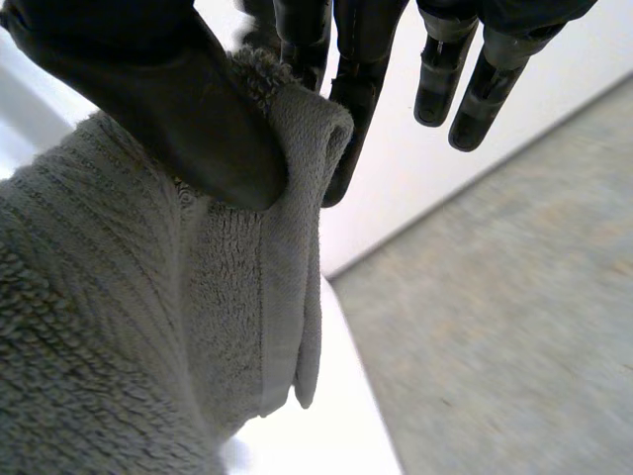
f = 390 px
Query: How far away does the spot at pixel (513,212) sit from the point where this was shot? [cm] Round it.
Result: That's 71 cm.
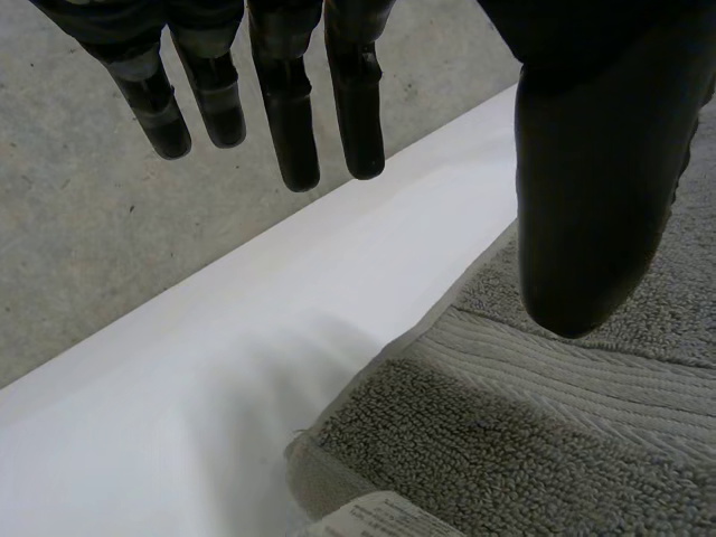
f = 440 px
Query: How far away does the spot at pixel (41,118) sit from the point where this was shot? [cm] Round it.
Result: That's 44 cm.
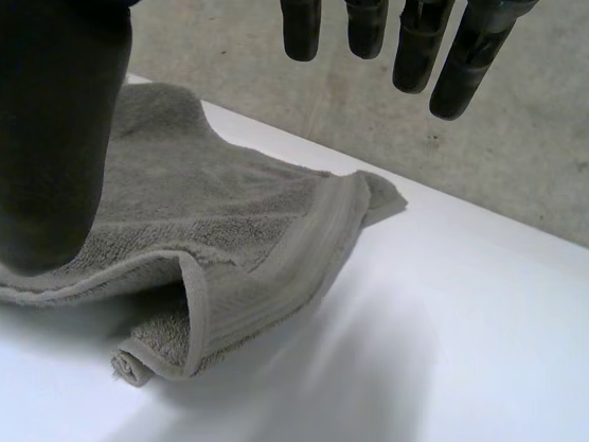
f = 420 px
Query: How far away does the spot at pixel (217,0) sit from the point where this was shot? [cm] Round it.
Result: That's 76 cm.
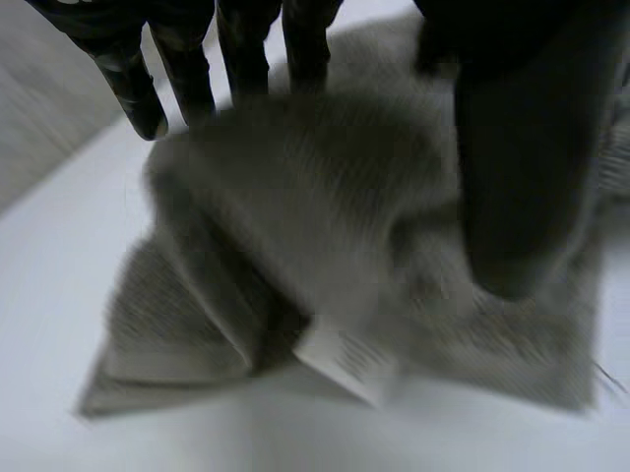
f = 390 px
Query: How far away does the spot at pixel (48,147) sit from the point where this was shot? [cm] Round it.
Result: That's 55 cm.
